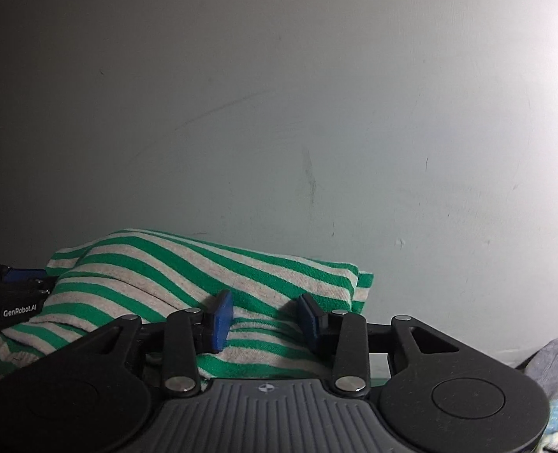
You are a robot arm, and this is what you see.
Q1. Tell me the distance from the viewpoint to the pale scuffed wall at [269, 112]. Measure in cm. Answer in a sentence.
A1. In camera coordinates, the pale scuffed wall at [269, 112] has a depth of 22.3 cm.

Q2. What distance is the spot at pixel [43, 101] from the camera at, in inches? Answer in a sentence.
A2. From the viewpoint of this photo, the spot at pixel [43, 101] is 9.8 in away.

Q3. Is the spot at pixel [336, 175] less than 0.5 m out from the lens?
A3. yes

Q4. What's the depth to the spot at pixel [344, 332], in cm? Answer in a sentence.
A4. The estimated depth of the spot at pixel [344, 332] from the camera is 8.4 cm.

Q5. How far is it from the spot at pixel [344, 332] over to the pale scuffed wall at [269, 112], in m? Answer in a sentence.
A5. Measured in 3D, the distance from the spot at pixel [344, 332] to the pale scuffed wall at [269, 112] is 0.189 m.

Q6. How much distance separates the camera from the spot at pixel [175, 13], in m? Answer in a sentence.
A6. The spot at pixel [175, 13] has a depth from the camera of 0.193 m.

